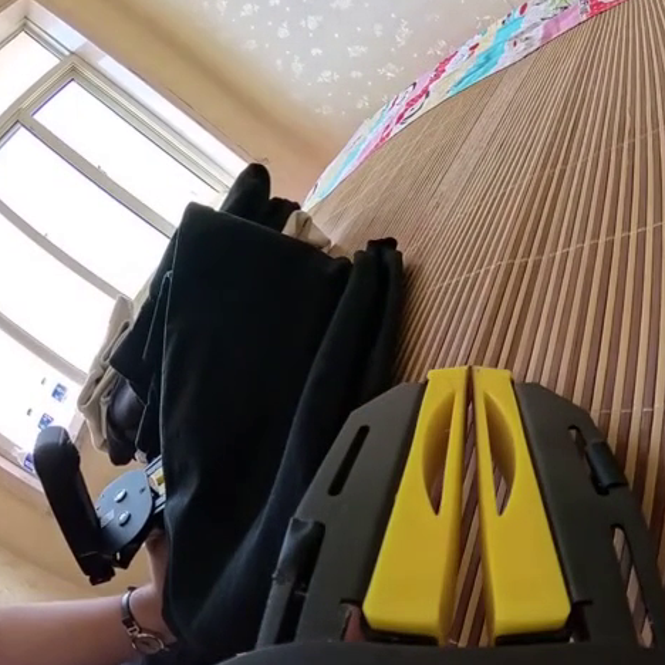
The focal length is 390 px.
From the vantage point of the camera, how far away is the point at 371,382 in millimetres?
291

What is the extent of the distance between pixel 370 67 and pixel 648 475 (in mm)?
1891

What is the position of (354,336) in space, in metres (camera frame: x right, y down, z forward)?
(0.017, 0.002, 0.314)

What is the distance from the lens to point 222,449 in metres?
0.33

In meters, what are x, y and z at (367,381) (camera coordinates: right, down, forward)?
(0.025, 0.036, 0.294)

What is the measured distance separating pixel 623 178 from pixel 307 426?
0.28 metres

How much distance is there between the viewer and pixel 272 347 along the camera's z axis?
1.224ft

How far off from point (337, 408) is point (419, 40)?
1.71m

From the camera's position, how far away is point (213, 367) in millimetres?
368

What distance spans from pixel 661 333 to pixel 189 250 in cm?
42.5

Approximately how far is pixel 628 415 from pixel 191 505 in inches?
12.32

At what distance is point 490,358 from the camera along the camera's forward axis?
0.763 feet

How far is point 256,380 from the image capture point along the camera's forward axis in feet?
1.18

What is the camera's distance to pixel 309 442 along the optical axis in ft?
0.80

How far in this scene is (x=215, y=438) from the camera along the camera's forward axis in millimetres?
334

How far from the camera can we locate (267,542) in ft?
0.76

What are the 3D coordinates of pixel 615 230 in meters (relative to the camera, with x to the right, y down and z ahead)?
(0.173, -0.071, 0.204)

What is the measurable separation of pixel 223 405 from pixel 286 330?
0.09 metres
